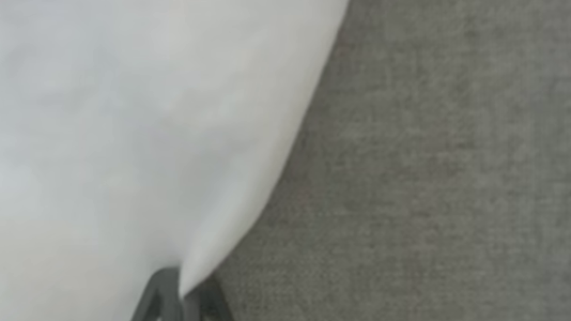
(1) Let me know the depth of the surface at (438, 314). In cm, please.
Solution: 9.2 cm
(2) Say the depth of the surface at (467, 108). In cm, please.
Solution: 8.3 cm
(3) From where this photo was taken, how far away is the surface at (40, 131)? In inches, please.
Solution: 3.4 in
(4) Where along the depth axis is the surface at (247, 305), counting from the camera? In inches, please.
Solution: 3.7 in
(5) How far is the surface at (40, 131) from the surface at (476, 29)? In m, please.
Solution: 0.070 m
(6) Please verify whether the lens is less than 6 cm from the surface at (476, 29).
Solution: no
